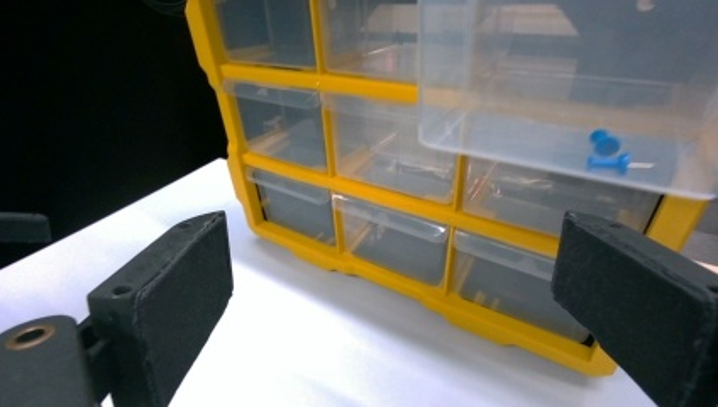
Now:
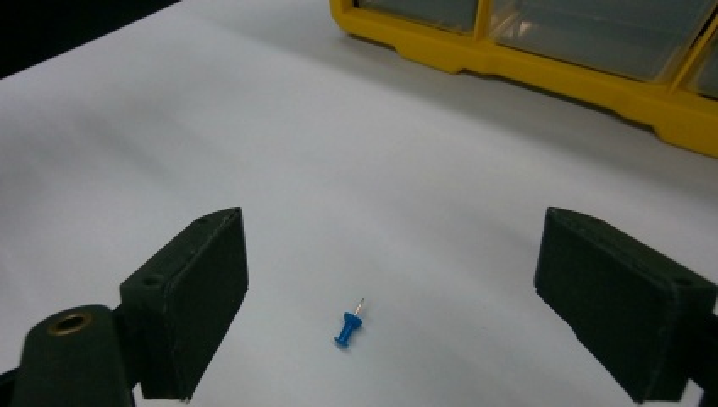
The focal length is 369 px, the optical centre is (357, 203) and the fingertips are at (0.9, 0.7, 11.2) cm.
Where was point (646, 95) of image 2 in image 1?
[432, 297]
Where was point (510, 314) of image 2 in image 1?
out of view
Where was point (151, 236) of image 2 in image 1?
out of view
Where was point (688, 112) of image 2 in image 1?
[457, 311]
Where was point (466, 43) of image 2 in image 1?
[334, 254]
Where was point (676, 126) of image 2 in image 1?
[454, 317]
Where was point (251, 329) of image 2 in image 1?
out of view
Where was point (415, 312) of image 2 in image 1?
out of view
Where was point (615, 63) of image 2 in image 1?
[415, 274]
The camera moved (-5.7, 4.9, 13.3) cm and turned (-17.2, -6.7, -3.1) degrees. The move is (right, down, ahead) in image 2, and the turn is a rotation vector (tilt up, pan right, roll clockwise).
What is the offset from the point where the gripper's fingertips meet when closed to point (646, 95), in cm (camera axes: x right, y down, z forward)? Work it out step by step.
Match in image 1: (432, 297)
Lens distortion: small
Corrected for the turn = (432, 297) rotated by (17.2, 6.7, 3.1) degrees = (473, 190)
Parallax in x = 473 - 646 = -173 px
Pixels from centre = 473 - 357 = 116 px
Depth = (focal length * move right - pixels from centre * move ahead) / parallax = (369 * (-5.7) - 116 * 13.3) / (-173) = (-2103.3 - 1542.8) / (-173) = -3646.1 / (-173) = 21.1 cm
Right of the camera: about 16.7 cm
Down from the camera: about -6.2 cm
Offset = (right, down, depth) - fingertips = (16.7, -6.2, 21.1) - (0.9, 0.7, 11.2) = (15.8, -6.9, 9.9) cm
Between the fingers? no
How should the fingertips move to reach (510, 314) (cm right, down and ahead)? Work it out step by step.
Match in image 1: out of view, so can't triangulate
Depth: about 16.0 cm
Right of the camera = (x - centre x) * depth / focal length = (510 - 357) * 16.0 / 369 = 6.6 cm
Down from the camera = (y - centre y) * depth / focal length = (314 - 203) * 16.0 / 369 = 4.8 cm
Offset = (right, down, depth) - fingertips = (6.6, 4.8, 16.0) - (0.9, 0.7, 11.2) = (5.7, 4.1, 4.8) cm
Between the fingers? no
